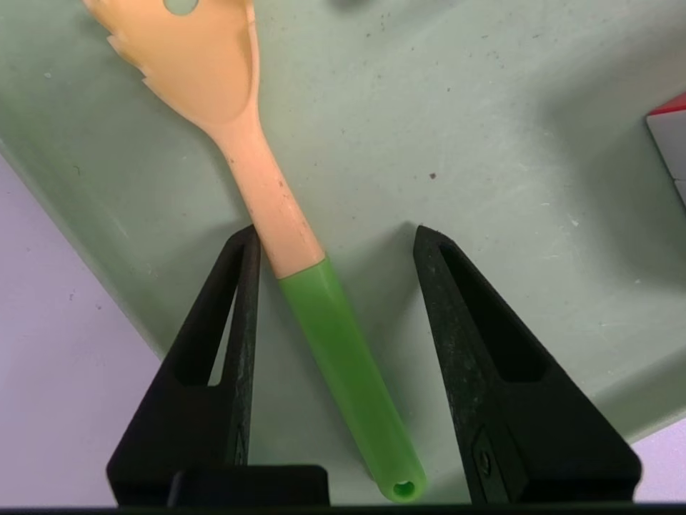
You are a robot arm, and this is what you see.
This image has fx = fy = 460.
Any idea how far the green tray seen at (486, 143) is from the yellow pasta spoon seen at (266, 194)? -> 5.7 centimeters
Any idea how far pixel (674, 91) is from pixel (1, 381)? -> 20.0 centimeters
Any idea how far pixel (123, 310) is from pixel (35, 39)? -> 7.2 centimeters
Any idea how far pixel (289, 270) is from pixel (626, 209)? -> 8.8 centimeters
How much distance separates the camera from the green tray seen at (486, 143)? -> 12.0 centimeters
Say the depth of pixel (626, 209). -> 12.6 centimeters
